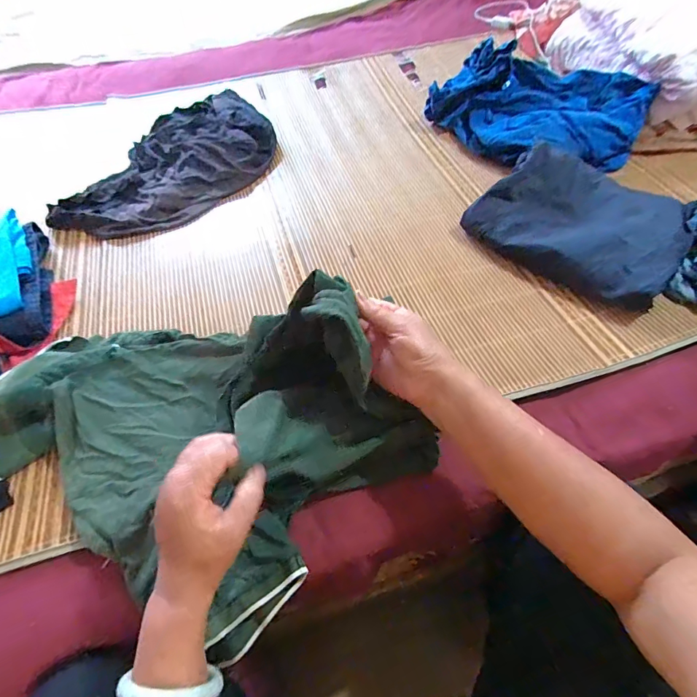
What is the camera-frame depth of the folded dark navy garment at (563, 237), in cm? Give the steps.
Edges: (478, 197), (673, 280)
Actual size across the line of sight ≈ 32.7 cm
Size in the image = √((673 - 478)² + (280 - 197)²) = 212 px
Focal length ≈ 420 px
Depth = focal length · actual size / size in the image = 420 · 32.7 / 212 = 64.8 cm
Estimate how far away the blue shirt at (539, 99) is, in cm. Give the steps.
Edges: (430, 85), (632, 148)
Actual size across the line of sight ≈ 41.1 cm
Size in the image = √((632 - 430)² + (148 - 85)²) = 212 px
Depth = focal length · actual size / size in the image = 420 · 41.1 / 212 = 81.4 cm
